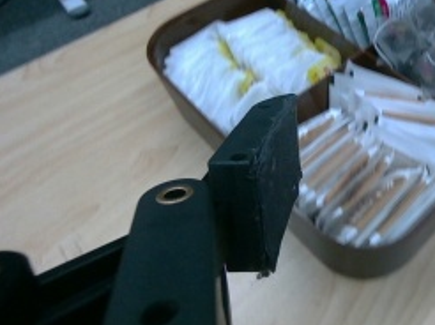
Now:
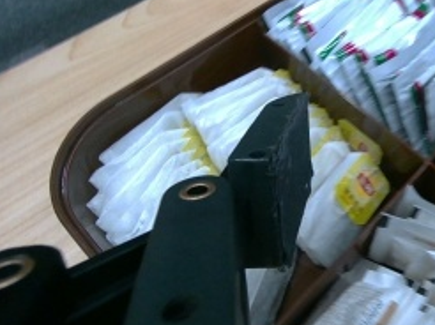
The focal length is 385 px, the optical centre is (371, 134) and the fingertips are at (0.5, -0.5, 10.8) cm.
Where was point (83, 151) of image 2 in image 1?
[161, 46]
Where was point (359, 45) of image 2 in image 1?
out of view
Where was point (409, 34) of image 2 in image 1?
out of view
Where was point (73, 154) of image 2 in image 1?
[156, 48]
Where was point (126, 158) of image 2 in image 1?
[184, 52]
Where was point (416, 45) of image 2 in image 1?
out of view
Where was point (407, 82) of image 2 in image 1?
[354, 8]
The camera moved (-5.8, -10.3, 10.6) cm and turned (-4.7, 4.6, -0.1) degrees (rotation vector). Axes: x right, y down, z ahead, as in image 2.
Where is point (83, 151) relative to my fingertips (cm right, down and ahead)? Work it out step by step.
Same point in image 1: (161, 46)
Lens distortion: small
Without the rotation = (161, 46) rotated by (4.7, -4.6, 0.1) degrees = (114, 6)
Shift in y = 6 − 151 = -145 px
Pixels from centre = 6 − 134 = -128 px
Depth = (focal length × move down − pixels from centre × move ahead) / shift = (385 × (-10.3) − (-128) × 10.6) / (-145) = (-3965.5 − (-1356.8)) / (-145) = -2608.7 / (-145) = 18.0 cm
Right of the camera = (x − centre x) × depth / focal length = (83 − 371) × 18.0 / 385 = -13.5 cm
Down from the camera = (y − centre y) × depth / focal length = (151 − 134) × 18.0 / 385 = 0.8 cm
Offset = (right, down, depth) − fingertips = (-13.5, 0.8, 18.0) − (0.5, -0.5, 10.8) = (-14.0, 1.3, 7.2) cm
Is that point where the fingertips would close? no
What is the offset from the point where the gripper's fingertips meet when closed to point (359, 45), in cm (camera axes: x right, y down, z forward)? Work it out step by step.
Same point in image 1: out of view, so can't triangulate
Depth ≈ 22.0 cm
Right of the camera = (x − centre x) × depth / focal length = (359 − 371) × 22.0 / 385 = -0.7 cm
Down from the camera = (y − centre y) × depth / focal length = (45 − 134) × 22.0 / 385 = -5.1 cm
Offset = (right, down, depth) − fingertips = (-0.7, -5.1, 22.0) − (0.5, -0.5, 10.8) = (-1.2, -4.6, 11.2) cm
Is that point where the fingertips would close? no
